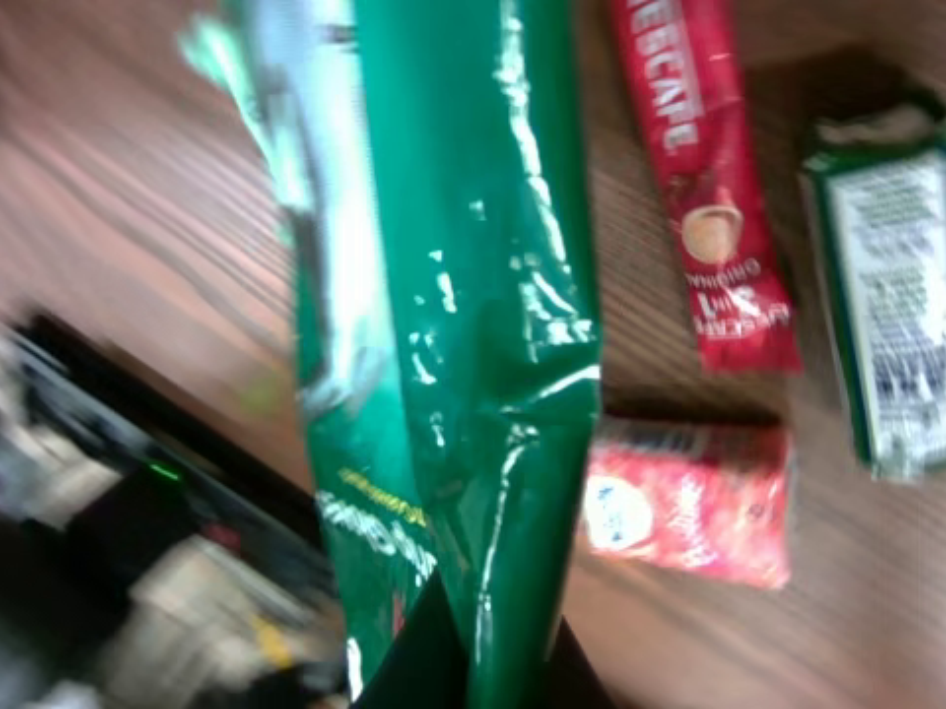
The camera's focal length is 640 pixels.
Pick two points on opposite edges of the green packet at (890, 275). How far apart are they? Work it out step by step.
Real size ≈ 9.8 cm
Edge pixels: (885, 112), (898, 480)
Size in pixels = √((898 - 885)² + (480 - 112)²) = 368 px
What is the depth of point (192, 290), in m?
0.31
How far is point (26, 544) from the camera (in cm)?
29.3
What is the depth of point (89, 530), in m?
0.32
